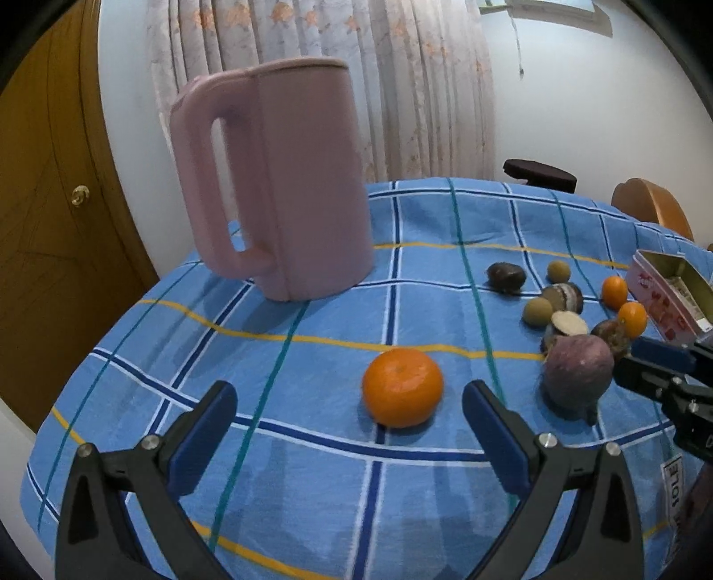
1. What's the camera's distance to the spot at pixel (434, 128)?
126.7 cm
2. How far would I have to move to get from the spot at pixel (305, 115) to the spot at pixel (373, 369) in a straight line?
18.4 cm
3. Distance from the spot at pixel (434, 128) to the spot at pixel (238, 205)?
152.1 cm
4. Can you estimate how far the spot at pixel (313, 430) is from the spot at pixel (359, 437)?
2.8 cm
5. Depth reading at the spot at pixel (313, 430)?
15.0 cm
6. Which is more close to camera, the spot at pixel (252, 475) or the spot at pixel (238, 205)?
The spot at pixel (252, 475)
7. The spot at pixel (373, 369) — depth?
14.8 cm
